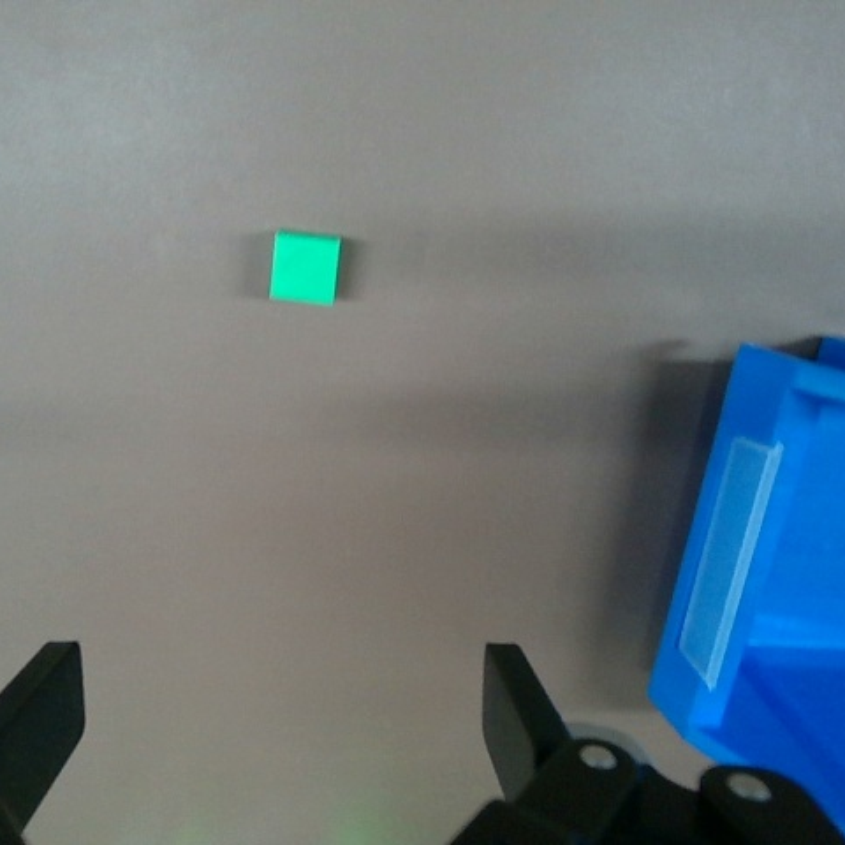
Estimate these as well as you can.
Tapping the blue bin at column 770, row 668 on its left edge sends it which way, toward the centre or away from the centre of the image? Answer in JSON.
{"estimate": "away from the centre"}
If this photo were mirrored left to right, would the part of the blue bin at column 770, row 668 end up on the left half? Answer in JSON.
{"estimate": "yes"}
